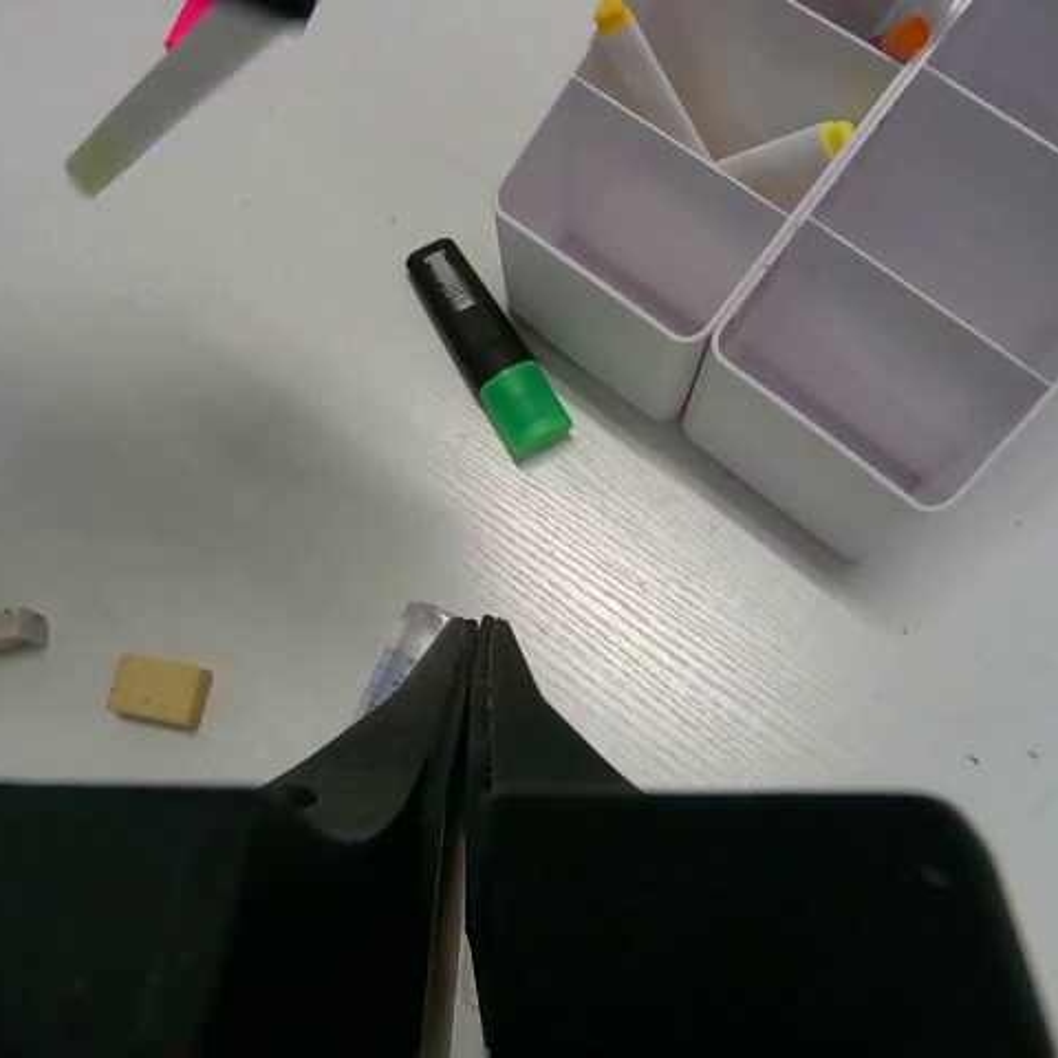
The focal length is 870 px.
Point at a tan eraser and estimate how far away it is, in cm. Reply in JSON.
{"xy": [166, 693], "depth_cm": 32.1}
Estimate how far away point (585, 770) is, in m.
0.083
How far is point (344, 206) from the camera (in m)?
0.394
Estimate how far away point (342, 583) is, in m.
0.343
